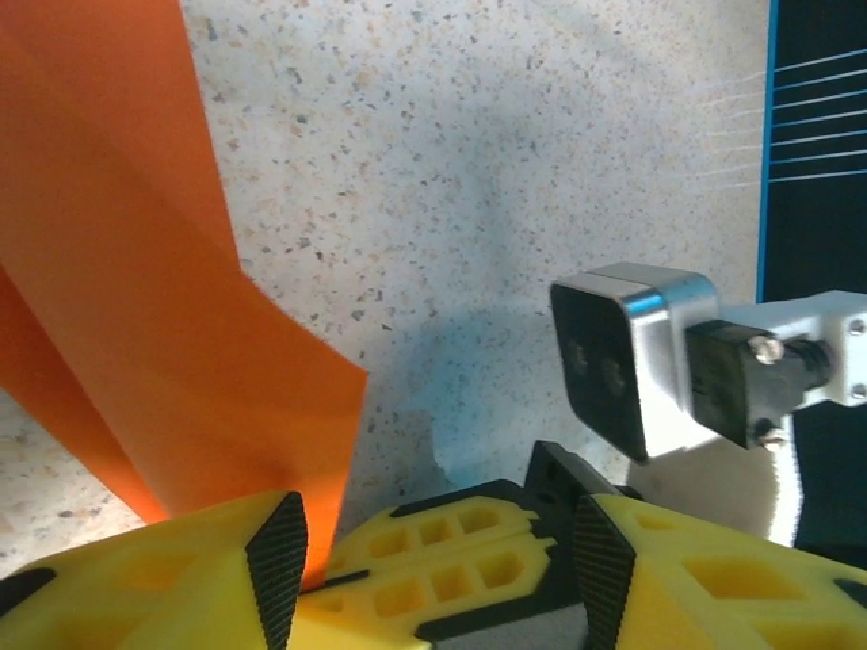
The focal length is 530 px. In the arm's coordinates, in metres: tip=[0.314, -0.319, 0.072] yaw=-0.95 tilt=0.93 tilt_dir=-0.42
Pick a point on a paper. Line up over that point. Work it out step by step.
Paper: pixel (137, 271)
Spot straight below the gripper: (286, 459)
Gap right in the image ≈ -0.031 m
Gap up in the image ≈ 0.044 m
Image right, in the arm's axes = (cos(yaw), sin(yaw)) = (cos(-0.95), sin(-0.95)) = (0.582, -0.813)
Image up, in the arm's axes = (-sin(yaw), cos(yaw)) = (0.813, 0.582)
Move = gap right × image right + gap up × image up = -0.031 × (0.582, -0.813) + 0.044 × (0.813, 0.582) = (0.018, 0.051) m
New position = tip + move = (0.314, -0.319) + (0.018, 0.051) = (0.332, -0.268) m
Length of the move = √(0.018² + 0.051²) = 0.054 m
Lined up before moving (within 0.02 m)? 0.054 ≥ 0.02, so no
